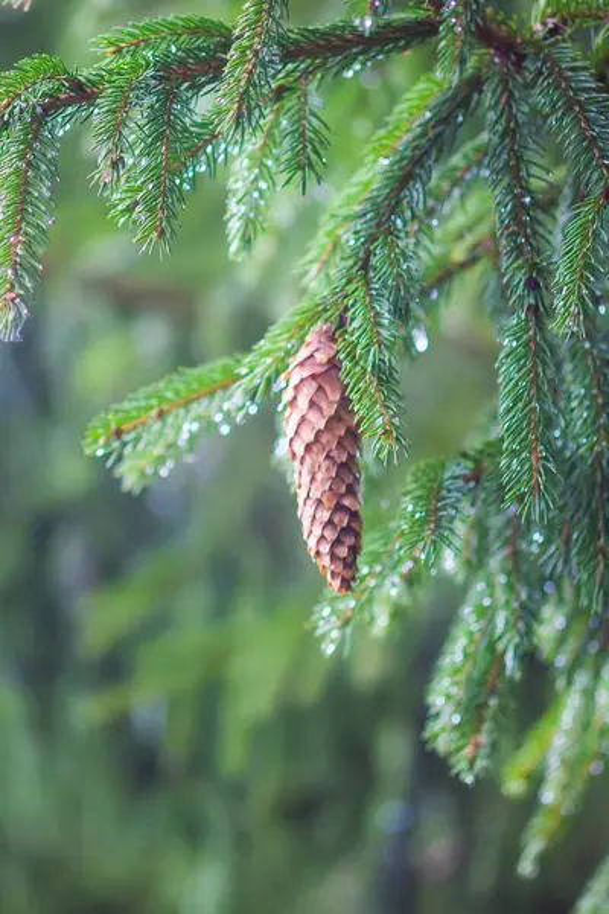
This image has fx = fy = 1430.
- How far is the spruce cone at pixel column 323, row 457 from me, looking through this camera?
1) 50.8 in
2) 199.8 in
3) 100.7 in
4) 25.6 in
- 4) 25.6 in
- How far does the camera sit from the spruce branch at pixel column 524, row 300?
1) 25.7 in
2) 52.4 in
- 1) 25.7 in
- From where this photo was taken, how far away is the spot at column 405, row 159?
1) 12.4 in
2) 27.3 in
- 2) 27.3 in
